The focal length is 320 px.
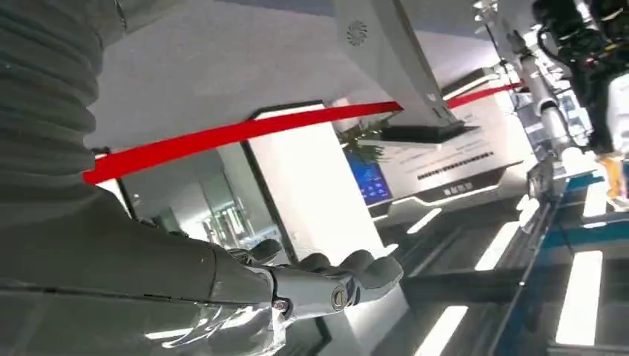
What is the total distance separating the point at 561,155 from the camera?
1.609 metres

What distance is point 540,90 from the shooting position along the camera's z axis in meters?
1.604

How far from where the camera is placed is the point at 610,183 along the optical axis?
1.555 metres

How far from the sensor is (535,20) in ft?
5.504

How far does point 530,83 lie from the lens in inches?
64.16

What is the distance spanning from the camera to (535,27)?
66.50 inches
